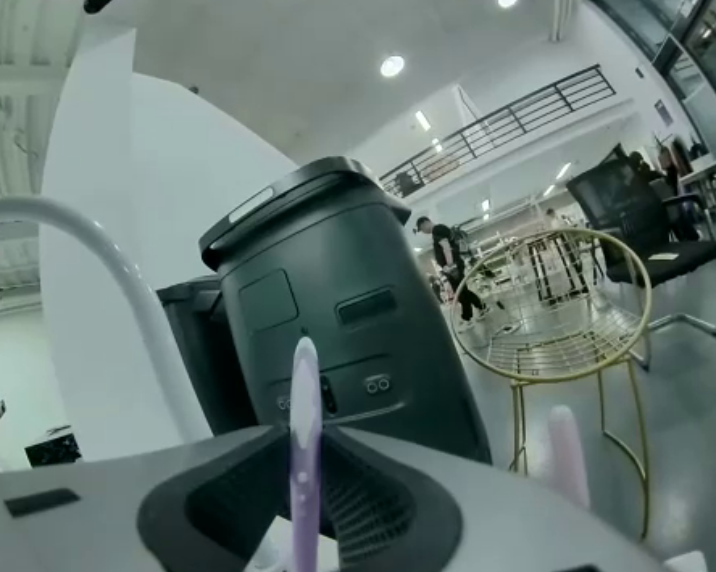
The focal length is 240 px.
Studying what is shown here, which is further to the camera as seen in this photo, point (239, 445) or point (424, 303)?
point (424, 303)

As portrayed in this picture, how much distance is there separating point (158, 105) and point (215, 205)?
1251mm

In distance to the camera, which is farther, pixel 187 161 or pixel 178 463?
pixel 187 161

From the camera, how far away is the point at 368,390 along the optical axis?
18.91 inches

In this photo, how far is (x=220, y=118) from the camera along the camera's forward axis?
7.193 ft

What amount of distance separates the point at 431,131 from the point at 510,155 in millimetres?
1760

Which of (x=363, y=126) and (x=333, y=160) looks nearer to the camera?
(x=333, y=160)

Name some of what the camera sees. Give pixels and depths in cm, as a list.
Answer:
- purple toothbrush (302, 385): 11.0 cm
- big black machine (329, 306): 50.5 cm

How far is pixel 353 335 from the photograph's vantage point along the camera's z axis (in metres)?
0.493

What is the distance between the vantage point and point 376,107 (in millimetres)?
4861

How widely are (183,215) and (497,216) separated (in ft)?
18.271

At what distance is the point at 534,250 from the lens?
2.636m

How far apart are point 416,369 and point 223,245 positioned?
1.767ft

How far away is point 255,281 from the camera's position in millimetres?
554

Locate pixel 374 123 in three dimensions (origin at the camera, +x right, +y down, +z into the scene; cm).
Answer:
(50.0, -373.0, 518.1)

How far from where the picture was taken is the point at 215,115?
214.3cm

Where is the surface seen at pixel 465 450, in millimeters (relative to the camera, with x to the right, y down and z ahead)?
(251, 353, 464)

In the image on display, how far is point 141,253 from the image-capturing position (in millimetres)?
439
